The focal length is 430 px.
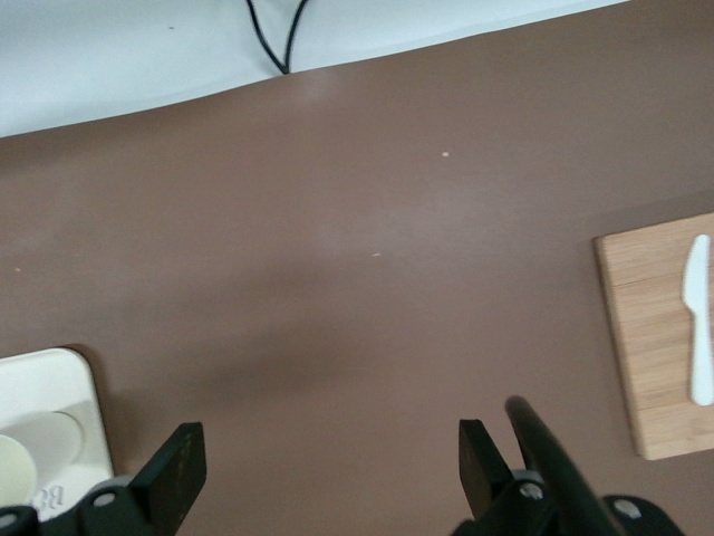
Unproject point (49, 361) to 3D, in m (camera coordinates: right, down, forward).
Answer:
(-0.330, 0.097, 0.454)

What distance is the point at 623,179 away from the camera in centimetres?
44.9

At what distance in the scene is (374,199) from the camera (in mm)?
451

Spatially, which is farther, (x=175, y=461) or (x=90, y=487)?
(x=90, y=487)

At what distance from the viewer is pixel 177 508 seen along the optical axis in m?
0.127

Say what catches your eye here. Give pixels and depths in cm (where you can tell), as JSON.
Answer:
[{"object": "cup", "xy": [50, 438], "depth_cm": 44.8}, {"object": "wooden cutting board", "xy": [653, 335], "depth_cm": 44.2}, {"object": "white knife", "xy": [700, 324]}]

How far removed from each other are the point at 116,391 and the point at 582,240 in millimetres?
520

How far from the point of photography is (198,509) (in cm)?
46.1

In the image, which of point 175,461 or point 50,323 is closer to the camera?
point 175,461

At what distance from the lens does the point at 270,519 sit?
0.460 metres

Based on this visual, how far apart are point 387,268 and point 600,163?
0.249 meters

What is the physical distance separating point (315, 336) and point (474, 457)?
1.119 feet

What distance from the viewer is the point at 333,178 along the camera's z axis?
45.1 cm

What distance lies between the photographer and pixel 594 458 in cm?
45.6

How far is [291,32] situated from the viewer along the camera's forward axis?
45.1cm

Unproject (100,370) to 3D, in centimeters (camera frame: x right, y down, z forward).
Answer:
(-27.7, 10.7, 45.8)

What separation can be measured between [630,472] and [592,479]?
0.041 m
